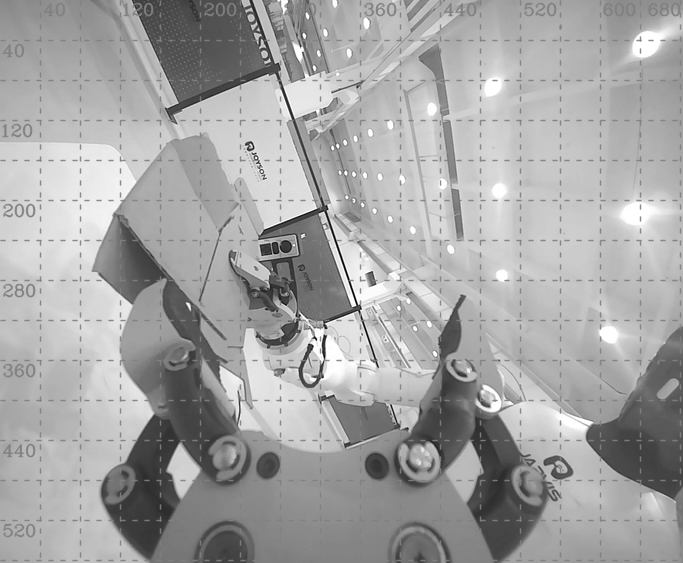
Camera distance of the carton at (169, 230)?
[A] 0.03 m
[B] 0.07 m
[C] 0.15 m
[C] 0.15 m
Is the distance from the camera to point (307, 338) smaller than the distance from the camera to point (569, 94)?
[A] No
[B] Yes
[B] Yes
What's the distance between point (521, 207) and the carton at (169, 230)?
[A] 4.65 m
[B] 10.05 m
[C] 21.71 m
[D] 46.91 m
[A] 4.65 m
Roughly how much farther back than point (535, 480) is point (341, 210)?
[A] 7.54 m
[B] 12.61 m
[A] 7.54 m
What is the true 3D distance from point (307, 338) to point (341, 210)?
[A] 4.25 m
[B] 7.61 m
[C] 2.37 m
[B] 7.61 m
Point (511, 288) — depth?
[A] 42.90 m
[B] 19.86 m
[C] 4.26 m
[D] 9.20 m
[C] 4.26 m
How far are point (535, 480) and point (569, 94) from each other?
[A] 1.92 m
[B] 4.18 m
[B] 4.18 m
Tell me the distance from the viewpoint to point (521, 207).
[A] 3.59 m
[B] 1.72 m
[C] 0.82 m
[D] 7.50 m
[A] 3.59 m
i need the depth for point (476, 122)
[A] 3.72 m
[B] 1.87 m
[A] 3.72 m
